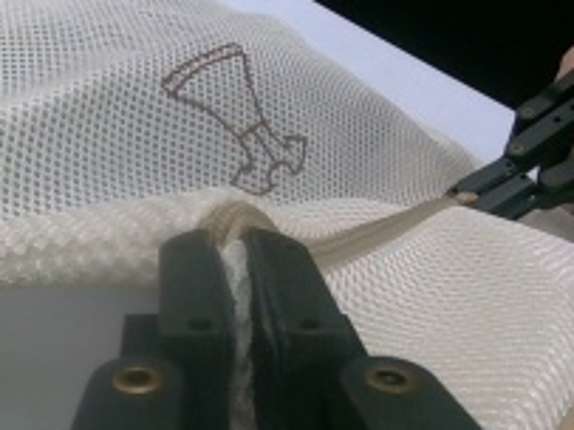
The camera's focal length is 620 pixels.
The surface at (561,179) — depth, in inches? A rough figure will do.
12 inches
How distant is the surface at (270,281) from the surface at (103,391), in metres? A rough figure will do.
0.03 metres
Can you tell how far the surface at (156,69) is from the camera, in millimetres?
267 millimetres
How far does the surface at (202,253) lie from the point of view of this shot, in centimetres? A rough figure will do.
11 centimetres
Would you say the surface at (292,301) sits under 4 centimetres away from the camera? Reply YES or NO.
NO
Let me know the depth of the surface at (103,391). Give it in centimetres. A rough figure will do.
7 centimetres
